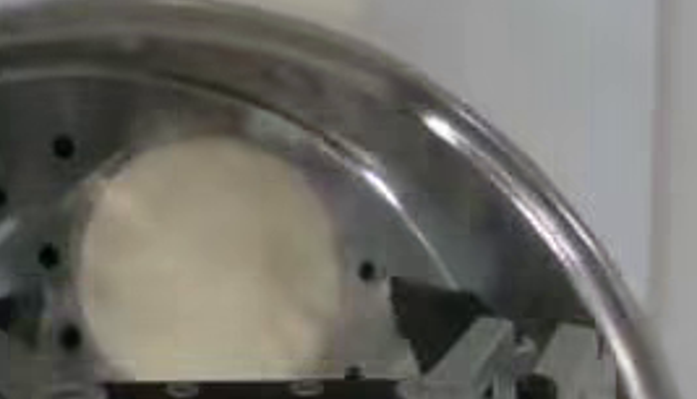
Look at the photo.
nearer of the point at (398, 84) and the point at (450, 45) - the point at (398, 84)
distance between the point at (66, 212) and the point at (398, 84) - 10.6 cm
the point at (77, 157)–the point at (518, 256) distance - 13.4 cm
